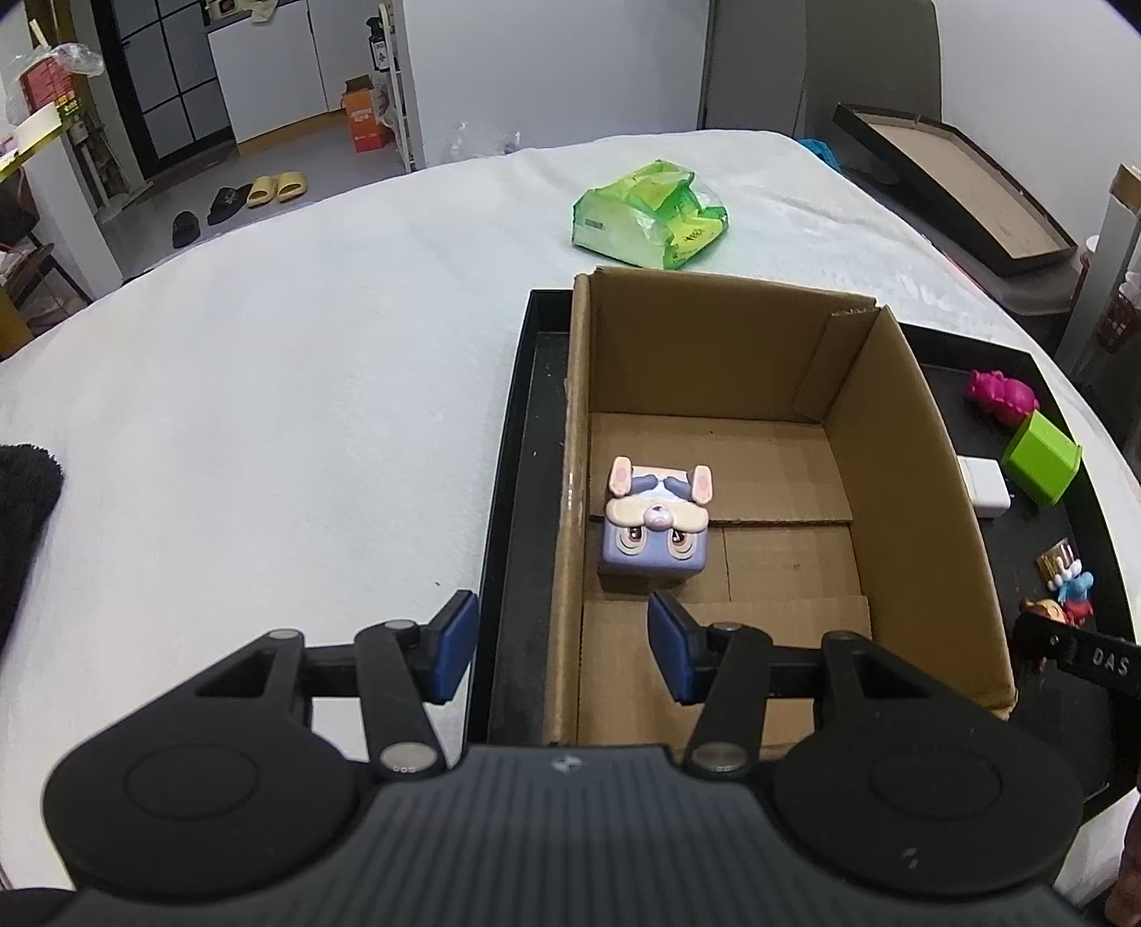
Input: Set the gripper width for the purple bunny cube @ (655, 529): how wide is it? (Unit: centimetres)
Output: 4.1 cm wide.
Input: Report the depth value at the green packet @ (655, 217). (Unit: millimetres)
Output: About 360 mm.
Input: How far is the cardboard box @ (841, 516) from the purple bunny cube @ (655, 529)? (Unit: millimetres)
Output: Roughly 112 mm.
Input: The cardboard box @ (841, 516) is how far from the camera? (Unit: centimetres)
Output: Estimated at 24.2 cm.
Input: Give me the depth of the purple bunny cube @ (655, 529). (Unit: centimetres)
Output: I'd say 20.5 cm.
